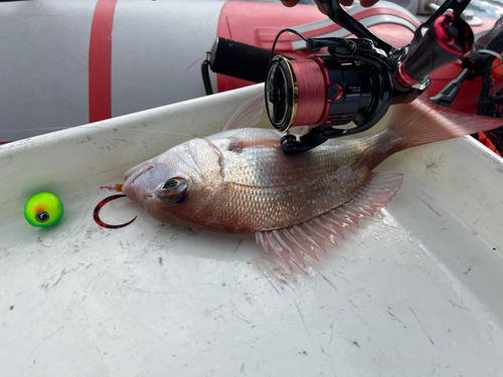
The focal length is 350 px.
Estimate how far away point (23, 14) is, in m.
0.360
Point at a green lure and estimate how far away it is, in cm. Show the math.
Pixel: (43, 209)
Edge pixels: (24, 213), (62, 207)
Apparent span = sqrt((62 - 24)^2 + (213 - 207)^2) = 38 px
Real span ≈ 2.7 cm
Depth = focal length * real span / apparent span = 350 * 2.7 / 38 = 24.9 cm
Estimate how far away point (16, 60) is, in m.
0.341
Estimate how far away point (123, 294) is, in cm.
22.3
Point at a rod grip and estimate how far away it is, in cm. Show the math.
Pixel: (239, 59)
Edge pixels: (210, 52), (268, 66)
Apparent span = sqrt((268 - 210)^2 + (66 - 52)^2) = 60 px
Real span ≈ 5.3 cm
Depth = focal length * real span / apparent span = 350 * 5.3 / 60 = 30.9 cm
